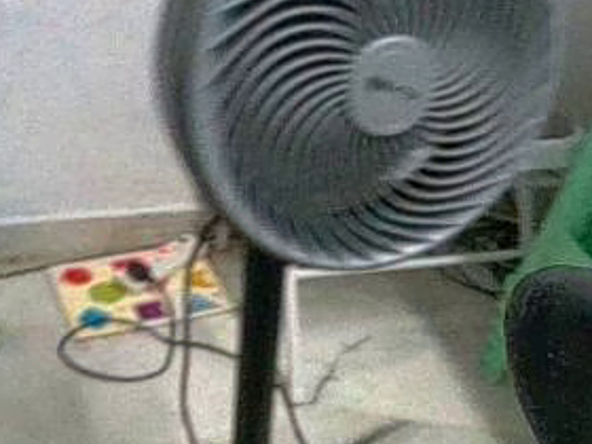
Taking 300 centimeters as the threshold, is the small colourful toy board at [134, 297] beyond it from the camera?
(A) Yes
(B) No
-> (B)
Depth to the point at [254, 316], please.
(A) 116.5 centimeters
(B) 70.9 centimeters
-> (B)
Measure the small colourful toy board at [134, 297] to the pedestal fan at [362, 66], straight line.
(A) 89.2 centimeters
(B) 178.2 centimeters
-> (A)
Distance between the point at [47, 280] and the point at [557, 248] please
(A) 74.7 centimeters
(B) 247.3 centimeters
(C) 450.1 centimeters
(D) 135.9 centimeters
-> (A)
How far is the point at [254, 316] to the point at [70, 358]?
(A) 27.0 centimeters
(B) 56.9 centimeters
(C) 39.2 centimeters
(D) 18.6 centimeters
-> (B)
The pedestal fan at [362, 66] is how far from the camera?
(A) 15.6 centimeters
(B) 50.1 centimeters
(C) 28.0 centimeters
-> (B)
